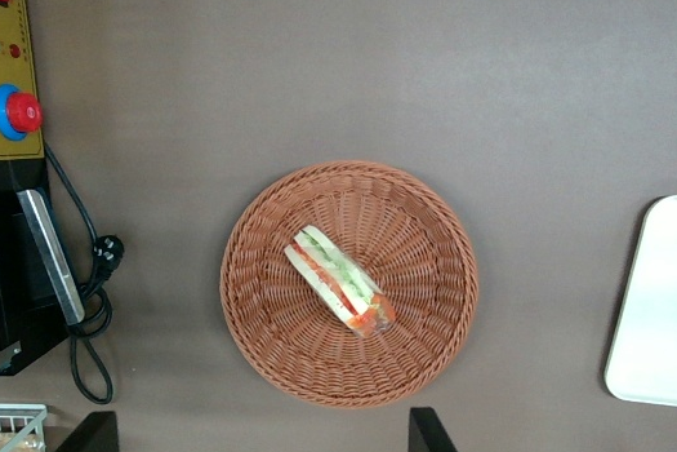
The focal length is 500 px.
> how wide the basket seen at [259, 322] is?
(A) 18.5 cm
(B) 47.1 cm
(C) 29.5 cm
(C)
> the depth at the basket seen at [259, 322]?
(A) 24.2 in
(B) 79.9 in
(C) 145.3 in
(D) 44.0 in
(A)
